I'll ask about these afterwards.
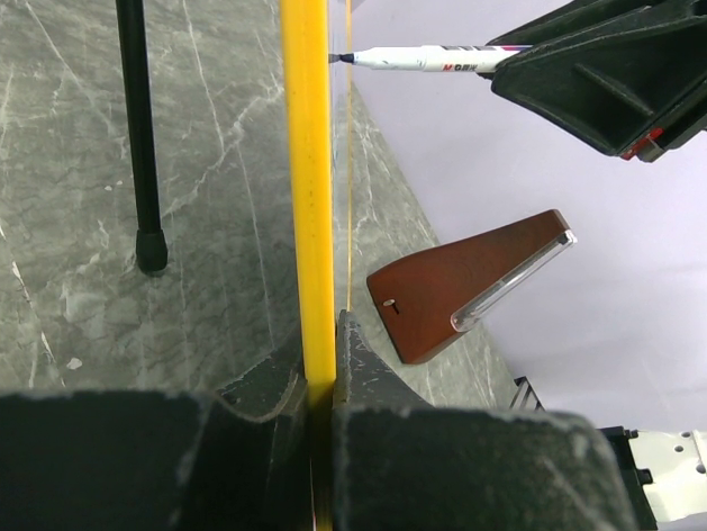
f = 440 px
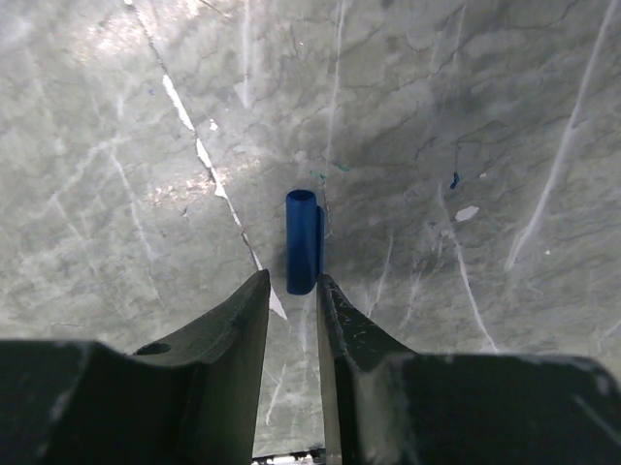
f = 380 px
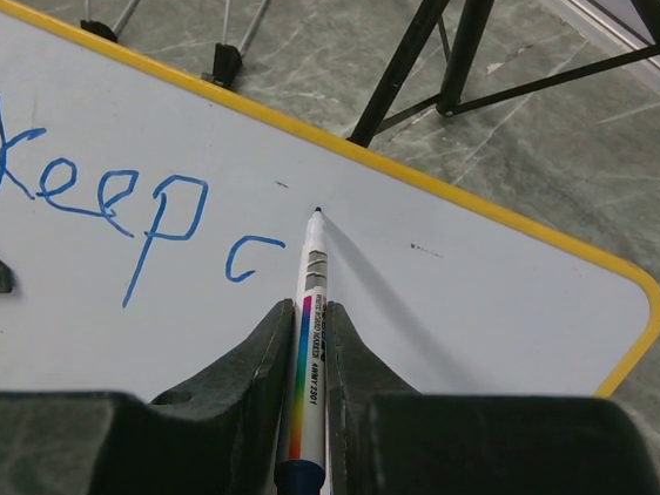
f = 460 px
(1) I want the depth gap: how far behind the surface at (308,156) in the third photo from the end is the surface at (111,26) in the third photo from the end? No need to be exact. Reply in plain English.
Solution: That's about 29 cm.
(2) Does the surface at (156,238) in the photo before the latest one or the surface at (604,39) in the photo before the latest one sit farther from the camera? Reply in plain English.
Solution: The more distant is the surface at (156,238) in the photo before the latest one.
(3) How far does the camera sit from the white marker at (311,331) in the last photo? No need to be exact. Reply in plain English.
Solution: About 13 cm from the camera.
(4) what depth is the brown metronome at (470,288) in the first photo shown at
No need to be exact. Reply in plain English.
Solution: It's roughly 43 cm from the lens.
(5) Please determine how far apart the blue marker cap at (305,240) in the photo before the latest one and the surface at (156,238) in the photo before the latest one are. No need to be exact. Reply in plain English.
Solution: They're about 6 cm apart.
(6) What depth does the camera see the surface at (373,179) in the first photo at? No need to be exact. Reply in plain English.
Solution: Somewhere near 64 cm.
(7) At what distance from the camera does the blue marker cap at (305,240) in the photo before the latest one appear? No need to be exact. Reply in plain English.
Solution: I'd estimate 14 cm.
